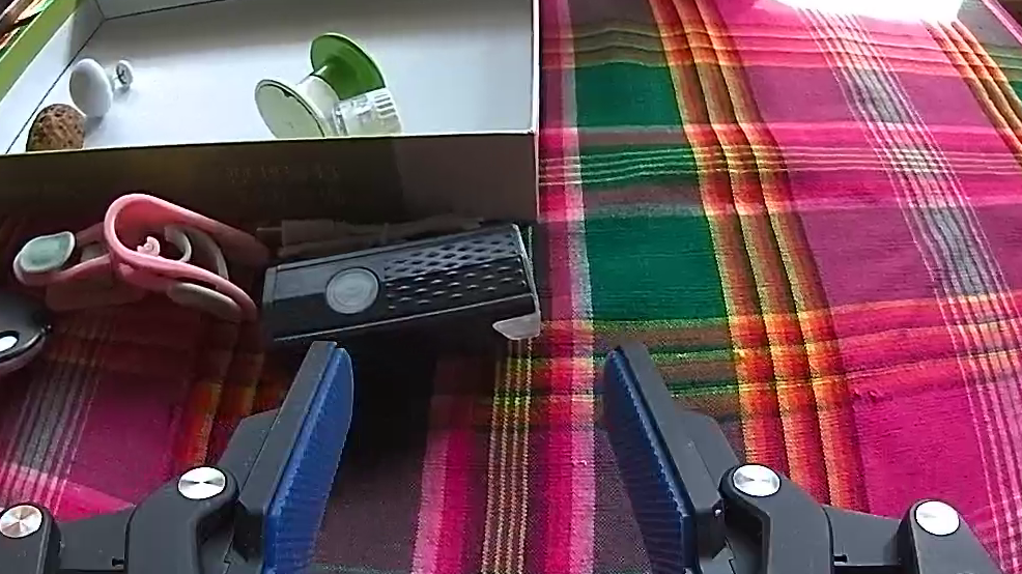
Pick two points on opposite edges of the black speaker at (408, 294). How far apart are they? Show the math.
Physical span ≈ 6.5 cm
Endpoints: (263, 313), (533, 279)
Span in pixels = √((533 - 263)² + (313 - 279)²) = 272 px
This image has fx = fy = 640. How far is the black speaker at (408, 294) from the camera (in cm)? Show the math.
Distance = focal length · physical span / span in pixels = 640 · 6.5 / 272 = 15.3 cm
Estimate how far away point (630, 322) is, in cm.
15.9
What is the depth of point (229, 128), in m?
0.228
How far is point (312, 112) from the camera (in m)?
0.186
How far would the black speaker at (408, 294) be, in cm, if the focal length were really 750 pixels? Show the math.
Distance = focal length · physical span / span in pixels = 750 · 6.5 / 272 = 17.9 cm
